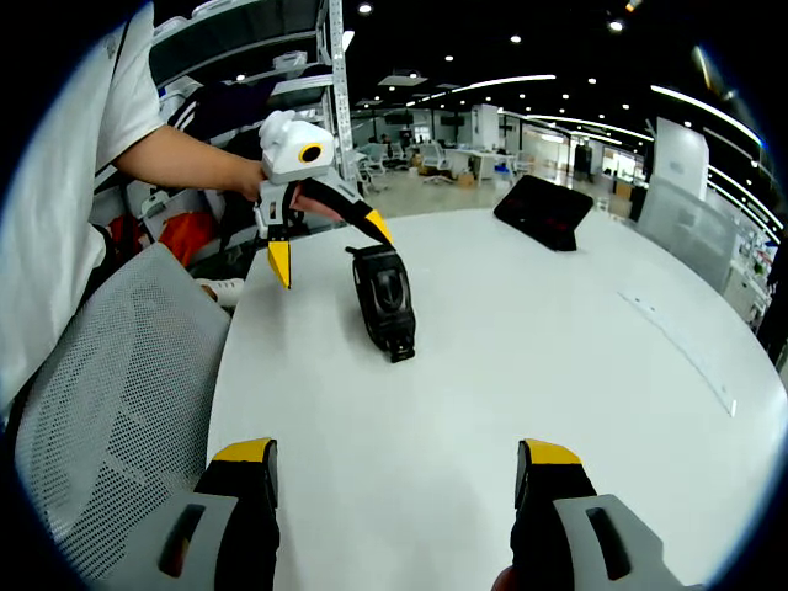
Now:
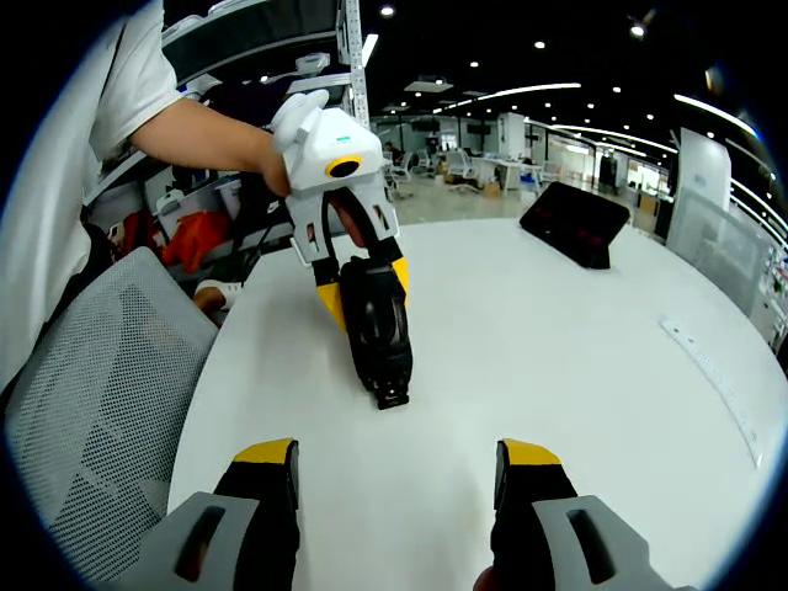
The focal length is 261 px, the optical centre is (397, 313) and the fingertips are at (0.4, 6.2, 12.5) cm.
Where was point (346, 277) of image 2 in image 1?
[361, 260]
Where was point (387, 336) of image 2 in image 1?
[396, 304]
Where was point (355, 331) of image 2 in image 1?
[369, 303]
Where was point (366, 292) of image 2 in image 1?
[377, 271]
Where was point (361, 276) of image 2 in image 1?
[372, 259]
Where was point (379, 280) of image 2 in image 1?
[386, 261]
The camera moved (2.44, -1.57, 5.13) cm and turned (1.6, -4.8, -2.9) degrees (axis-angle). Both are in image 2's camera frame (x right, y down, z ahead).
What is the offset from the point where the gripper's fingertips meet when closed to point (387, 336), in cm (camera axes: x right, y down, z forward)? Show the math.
Match in image 1: (396, 304)
Lens distortion: small
Corrected for the turn = (396, 304) rotated by (-1.6, 4.8, 2.9) degrees = (418, 312)
Parallax in x = 418 − 387 = 31 px
Pixels from centre = 418 − 397 = 21 px
Depth = (focal length × move right − pixels from centre × move ahead) / parallax = (261 × 2.44 − 21 × 5.13) / 31 = (636.84 − 107.73) / 31 = 529.11 / 31 = 17.1 cm
Right of the camera = (x − centre x) × depth / focal length = (387 − 397) × 17.1 / 261 = -0.7 cm
Down from the camera = (y − centre y) × depth / focal length = (336 − 313) × 17.1 / 261 = 1.5 cm
From the fingertips = (right, down, depth) − fingertips = (-0.7, 1.5, 17.1) − (0.4, 6.2, 12.5) = (-1.1, -4.7, 4.6) cm
Between the fingers? no
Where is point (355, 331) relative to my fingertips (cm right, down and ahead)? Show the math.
Match in image 1: (369, 303)
Lens distortion: small
Corrected for the turn = (369, 303) rotated by (-1.6, 4.8, 2.9) degrees = (391, 309)
Parallax in x = 391 − 355 = 36 px
Pixels from centre = 391 − 397 = -6 px
Depth = (focal length × move right − pixels from centre × move ahead) / parallax = (261 × 2.44 − (-6) × 5.13) / 36 = (636.84 − (-30.78)) / 36 = 667.62 / 36 = 18.5 cm
Right of the camera = (x − centre x) × depth / focal length = (355 − 397) × 18.5 / 261 = -3.0 cm
Down from the camera = (y − centre y) × depth / focal length = (331 − 313) × 18.5 / 261 = 1.3 cm
From the fingertips = (right, down, depth) − fingertips = (-3.0, 1.3, 18.5) − (0.4, 6.2, 12.5) = (-3.4, -4.9, 6.0) cm
Between the fingers? no
